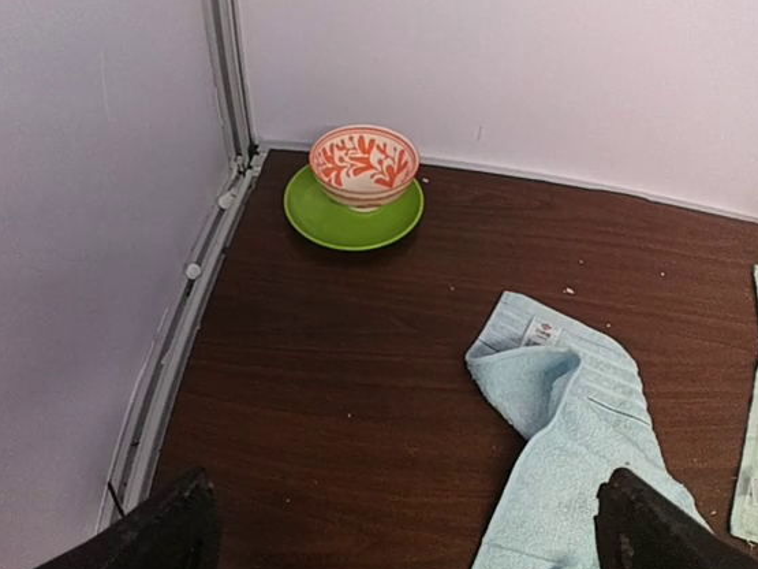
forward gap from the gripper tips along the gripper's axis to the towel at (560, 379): 0.22 m
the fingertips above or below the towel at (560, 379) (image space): below
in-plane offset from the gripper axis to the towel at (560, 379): right: 0.12 m, then down: 0.14 m
